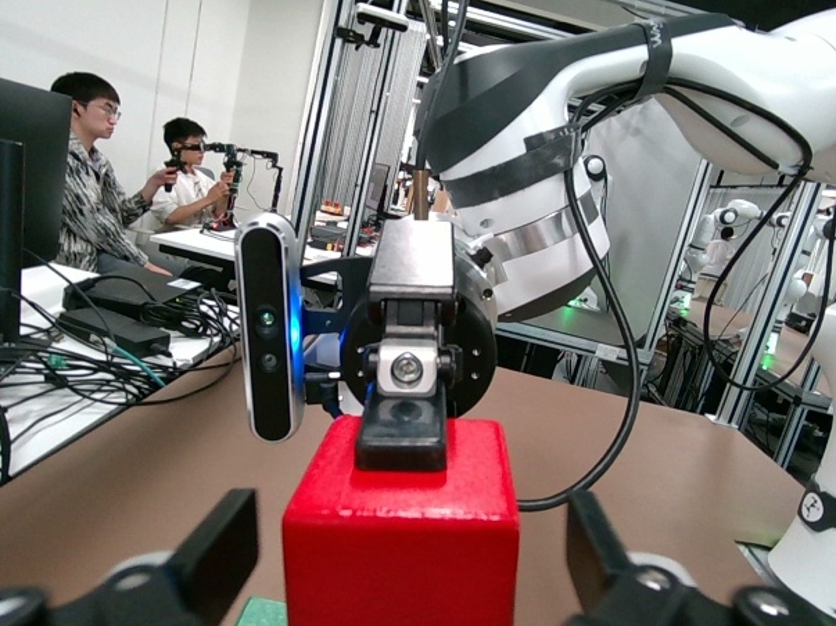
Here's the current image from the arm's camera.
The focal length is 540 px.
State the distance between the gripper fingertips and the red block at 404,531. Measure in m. 0.040
